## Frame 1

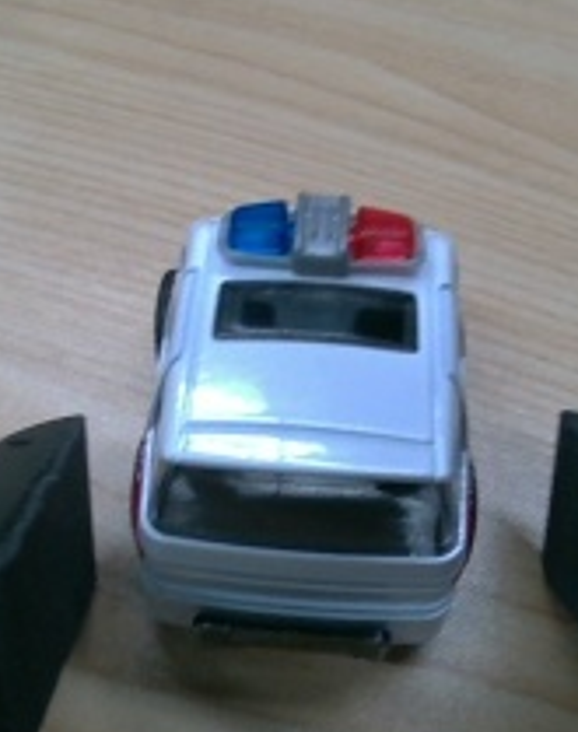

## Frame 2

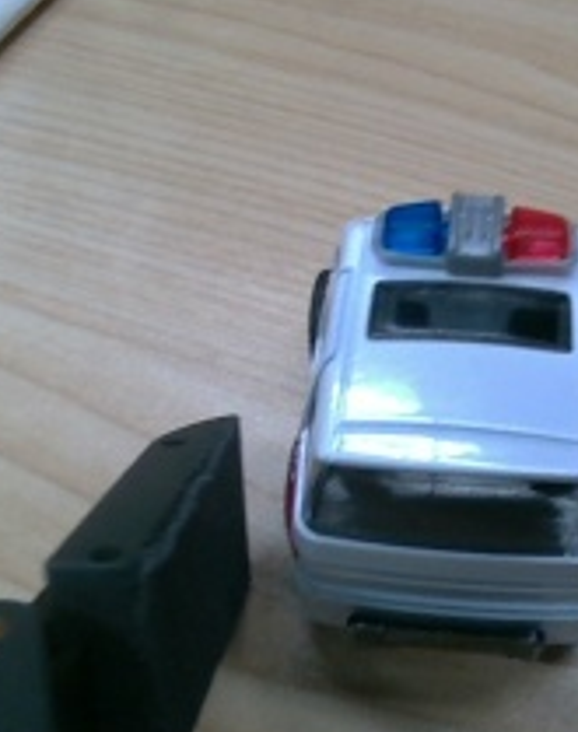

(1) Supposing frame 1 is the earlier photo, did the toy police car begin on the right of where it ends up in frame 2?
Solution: no
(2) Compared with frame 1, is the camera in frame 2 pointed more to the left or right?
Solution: left
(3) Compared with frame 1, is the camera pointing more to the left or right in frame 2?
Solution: left
